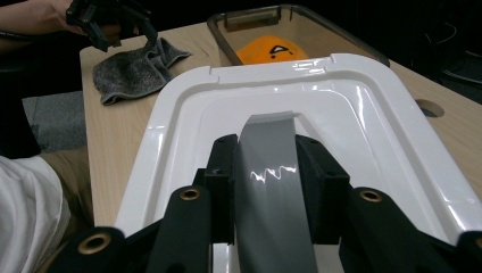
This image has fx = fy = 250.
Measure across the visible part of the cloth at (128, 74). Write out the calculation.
Physical span: about 20.8 cm
Edges: (95, 87), (189, 53)
Apparent span = sqrt((189 - 95)^2 + (87 - 53)^2) = 100 px
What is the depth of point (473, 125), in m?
0.378
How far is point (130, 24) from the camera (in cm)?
43.8
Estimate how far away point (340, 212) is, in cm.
7.2
